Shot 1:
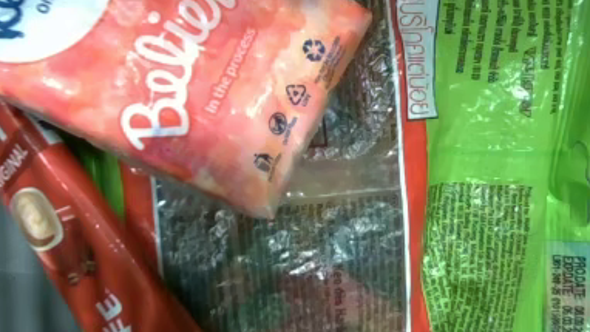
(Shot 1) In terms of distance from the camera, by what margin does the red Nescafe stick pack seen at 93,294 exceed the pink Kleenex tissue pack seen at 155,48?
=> ~0.028 m
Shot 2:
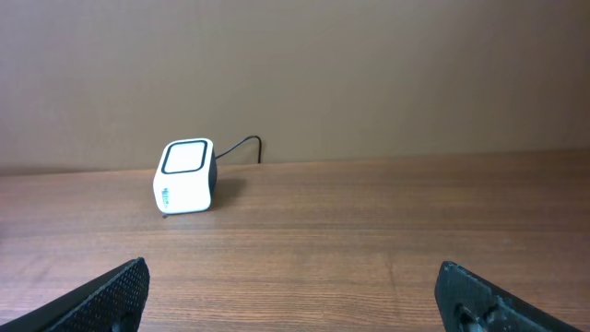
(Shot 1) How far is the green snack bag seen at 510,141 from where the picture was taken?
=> ~0.144 m
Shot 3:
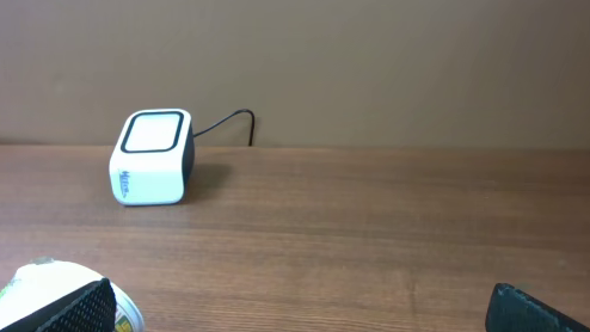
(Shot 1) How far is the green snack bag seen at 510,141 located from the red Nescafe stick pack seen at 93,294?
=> ~0.121 m
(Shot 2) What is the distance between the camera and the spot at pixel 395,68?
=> ~0.551 m
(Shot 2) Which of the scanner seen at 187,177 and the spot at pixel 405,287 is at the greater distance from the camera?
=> the scanner seen at 187,177
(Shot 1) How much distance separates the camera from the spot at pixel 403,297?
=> ~0.141 m
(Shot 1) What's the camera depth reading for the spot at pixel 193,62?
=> ~0.099 m
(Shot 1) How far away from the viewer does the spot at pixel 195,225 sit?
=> ~0.129 m
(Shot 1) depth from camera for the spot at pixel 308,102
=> ~0.104 m
